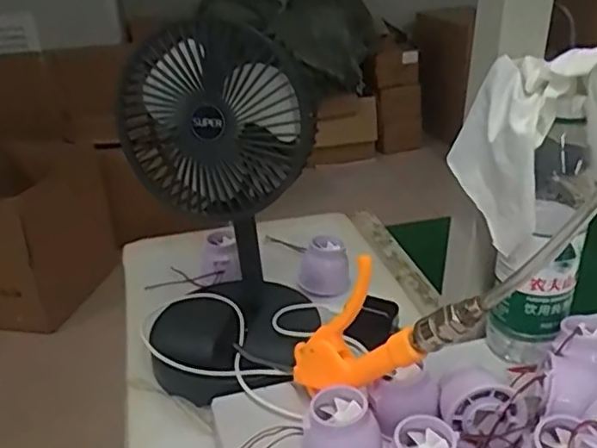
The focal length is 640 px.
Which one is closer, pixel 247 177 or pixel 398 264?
pixel 247 177

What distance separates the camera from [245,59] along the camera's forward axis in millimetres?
483

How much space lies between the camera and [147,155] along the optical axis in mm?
542

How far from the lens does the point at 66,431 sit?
155.8cm

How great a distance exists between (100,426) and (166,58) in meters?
1.339

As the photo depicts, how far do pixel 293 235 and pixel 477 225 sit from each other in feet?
1.109

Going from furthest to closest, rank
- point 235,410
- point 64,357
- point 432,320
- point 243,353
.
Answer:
1. point 64,357
2. point 243,353
3. point 235,410
4. point 432,320

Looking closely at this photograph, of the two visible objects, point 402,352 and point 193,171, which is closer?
point 402,352

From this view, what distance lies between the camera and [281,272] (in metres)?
0.744

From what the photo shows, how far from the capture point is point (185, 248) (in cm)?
74.1

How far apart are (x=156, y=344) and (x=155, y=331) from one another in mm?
12

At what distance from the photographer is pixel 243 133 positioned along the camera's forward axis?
1.775ft

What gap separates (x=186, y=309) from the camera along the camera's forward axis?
0.638m

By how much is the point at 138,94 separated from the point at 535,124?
1.065ft

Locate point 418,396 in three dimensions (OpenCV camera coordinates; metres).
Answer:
(0.089, 0.127, 0.469)

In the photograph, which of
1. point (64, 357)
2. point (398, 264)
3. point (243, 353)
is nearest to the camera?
point (243, 353)

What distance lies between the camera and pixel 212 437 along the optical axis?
20.52 inches

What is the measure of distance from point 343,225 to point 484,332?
0.321m

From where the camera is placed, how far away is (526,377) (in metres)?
0.504

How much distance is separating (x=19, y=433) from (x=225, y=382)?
48.21 inches

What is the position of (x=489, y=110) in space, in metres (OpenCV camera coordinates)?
(0.146, -0.086, 0.486)

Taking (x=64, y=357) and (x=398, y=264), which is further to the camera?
(x=64, y=357)

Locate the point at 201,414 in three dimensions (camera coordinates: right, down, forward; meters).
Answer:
(-0.081, 0.160, 0.534)
